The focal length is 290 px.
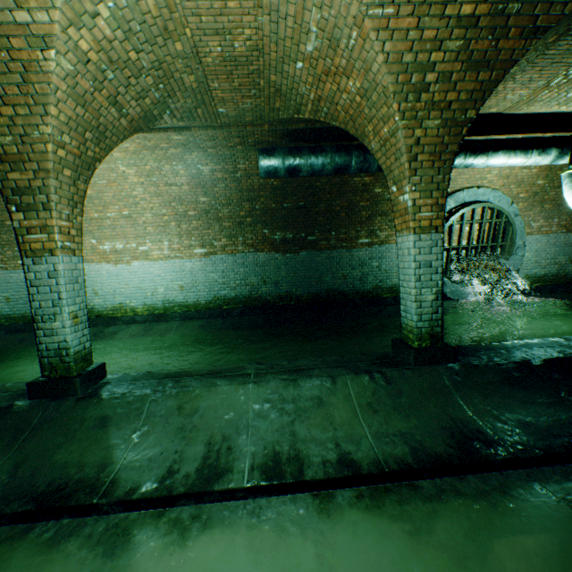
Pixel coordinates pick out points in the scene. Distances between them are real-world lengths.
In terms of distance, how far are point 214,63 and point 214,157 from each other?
10.4 feet

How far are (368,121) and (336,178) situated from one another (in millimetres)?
4043

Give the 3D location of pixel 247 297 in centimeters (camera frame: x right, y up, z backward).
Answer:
(-120, -34, -880)

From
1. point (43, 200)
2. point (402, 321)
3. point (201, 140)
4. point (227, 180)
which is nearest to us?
point (43, 200)

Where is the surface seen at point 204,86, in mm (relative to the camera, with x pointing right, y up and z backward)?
(-1281, 3129, -4480)

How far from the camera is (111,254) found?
27.6 ft

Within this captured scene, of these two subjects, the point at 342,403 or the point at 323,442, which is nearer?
the point at 323,442

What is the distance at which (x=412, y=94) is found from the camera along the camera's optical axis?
3324 mm

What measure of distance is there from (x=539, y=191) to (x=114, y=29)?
11.2 meters

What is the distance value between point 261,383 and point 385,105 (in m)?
3.80

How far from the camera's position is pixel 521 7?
2.86 metres

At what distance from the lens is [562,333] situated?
6066mm

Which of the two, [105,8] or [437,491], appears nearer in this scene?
[437,491]

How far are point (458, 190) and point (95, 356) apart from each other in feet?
35.9

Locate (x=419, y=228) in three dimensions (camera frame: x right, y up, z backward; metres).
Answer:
(1.80, 0.78, -3.85)

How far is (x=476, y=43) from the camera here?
3.05 metres

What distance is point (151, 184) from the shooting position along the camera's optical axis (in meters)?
7.63

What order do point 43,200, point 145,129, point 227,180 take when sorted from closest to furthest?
point 43,200 < point 145,129 < point 227,180

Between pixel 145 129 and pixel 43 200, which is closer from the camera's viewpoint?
pixel 43 200

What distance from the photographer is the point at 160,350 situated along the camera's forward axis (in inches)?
283

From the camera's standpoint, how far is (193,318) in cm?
865

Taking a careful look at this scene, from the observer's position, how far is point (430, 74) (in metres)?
3.22

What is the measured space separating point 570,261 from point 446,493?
1087 centimetres
